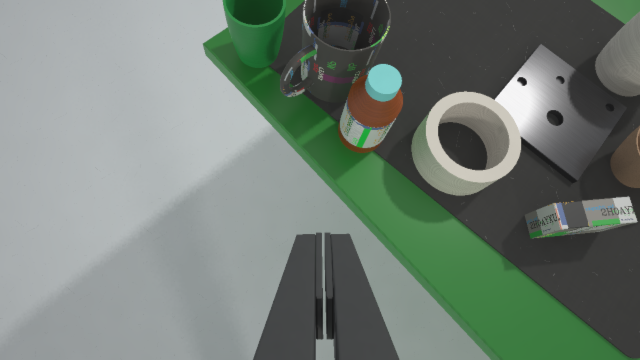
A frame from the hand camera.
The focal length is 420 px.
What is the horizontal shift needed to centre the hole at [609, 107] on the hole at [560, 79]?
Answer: 66 mm
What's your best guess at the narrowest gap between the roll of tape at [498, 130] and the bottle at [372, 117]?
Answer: 33 mm
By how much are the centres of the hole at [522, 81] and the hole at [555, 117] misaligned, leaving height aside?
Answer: 57 mm
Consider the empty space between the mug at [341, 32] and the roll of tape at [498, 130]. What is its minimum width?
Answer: 77 mm
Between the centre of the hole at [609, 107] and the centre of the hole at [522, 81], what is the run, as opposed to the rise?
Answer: 110 mm
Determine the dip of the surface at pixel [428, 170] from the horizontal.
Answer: 90 degrees
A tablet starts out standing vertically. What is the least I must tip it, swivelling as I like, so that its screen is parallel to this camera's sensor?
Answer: 71 degrees
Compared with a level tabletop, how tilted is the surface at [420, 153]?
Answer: 90 degrees
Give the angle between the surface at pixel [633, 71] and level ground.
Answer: 85 degrees
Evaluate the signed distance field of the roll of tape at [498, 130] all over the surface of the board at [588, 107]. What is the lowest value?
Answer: 14 mm
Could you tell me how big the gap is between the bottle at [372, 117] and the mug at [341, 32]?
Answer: 12 mm
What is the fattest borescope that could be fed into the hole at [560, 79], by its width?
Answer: 11 mm
